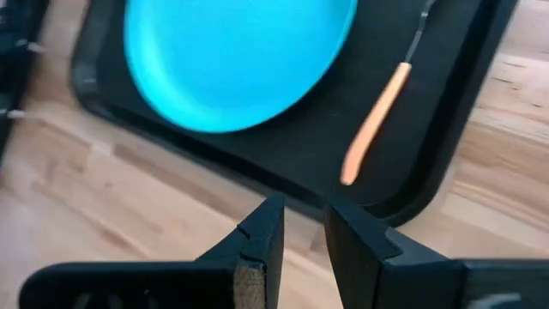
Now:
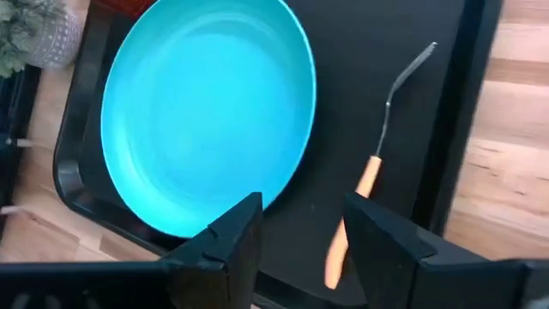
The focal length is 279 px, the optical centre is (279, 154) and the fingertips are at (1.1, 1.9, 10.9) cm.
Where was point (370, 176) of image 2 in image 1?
[397, 82]
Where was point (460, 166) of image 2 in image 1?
[482, 81]
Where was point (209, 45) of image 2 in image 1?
out of view
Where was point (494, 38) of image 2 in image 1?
out of view
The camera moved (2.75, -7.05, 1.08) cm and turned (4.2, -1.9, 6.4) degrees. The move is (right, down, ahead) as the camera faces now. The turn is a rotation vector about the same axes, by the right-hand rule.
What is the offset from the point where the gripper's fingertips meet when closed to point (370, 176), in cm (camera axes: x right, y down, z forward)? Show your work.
Match in image 1: (397, 82)
Lens distortion: small
With the camera's turn undone = (397, 82) rotated by (-4.2, 1.9, -6.4) degrees = (398, 89)
Disparity in y = 89 - 176 = -87 px
Pixels from centre = 89 - 154 = -65 px
Depth = (focal length × move down - pixels from centre × move ahead) / disparity = (279 × (-7.05) - (-65) × 1.08) / (-87) = (-1966.95 - (-70.2)) / (-87) = -1896.75 / (-87) = 21.8 cm
Right of the camera = (x - centre x) × depth / focal length = (370 - 279) × 21.8 / 279 = 7.1 cm
Down from the camera = (y - centre y) × depth / focal length = (176 - 154) × 21.8 / 279 = 1.7 cm
From the fingertips = (right, down, depth) - fingertips = (7.1, 1.7, 21.8) - (1.1, 1.9, 10.9) = (6.0, -0.2, 10.9) cm
Is that point where the fingertips would close? no
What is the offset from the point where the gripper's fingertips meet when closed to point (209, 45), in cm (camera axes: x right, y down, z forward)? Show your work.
Match in image 1: out of view, so can't triangulate
Depth by eye ≈ 29.9 cm
Right of the camera = (x - centre x) × depth / focal length = (209 - 279) × 29.9 / 279 = -7.5 cm
Down from the camera = (y - centre y) × depth / focal length = (45 - 154) × 29.9 / 279 = -11.7 cm
From the fingertips = (right, down, depth) - fingertips = (-7.5, -11.7, 29.9) - (1.1, 1.9, 10.9) = (-8.6, -13.6, 19.0) cm
Is that point where the fingertips would close? no
